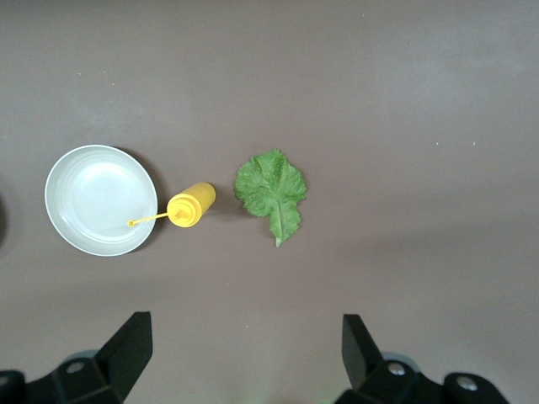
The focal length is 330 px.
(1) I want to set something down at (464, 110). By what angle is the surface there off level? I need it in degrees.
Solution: 0
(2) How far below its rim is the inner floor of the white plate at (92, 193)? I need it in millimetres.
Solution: 18
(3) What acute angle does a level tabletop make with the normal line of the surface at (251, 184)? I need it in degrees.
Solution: 79
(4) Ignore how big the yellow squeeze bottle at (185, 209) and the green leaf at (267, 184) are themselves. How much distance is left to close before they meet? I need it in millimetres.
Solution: 34
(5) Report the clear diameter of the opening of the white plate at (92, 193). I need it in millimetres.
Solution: 185
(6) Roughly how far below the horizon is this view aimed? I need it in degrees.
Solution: 79
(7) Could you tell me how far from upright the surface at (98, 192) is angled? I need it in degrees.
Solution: 89
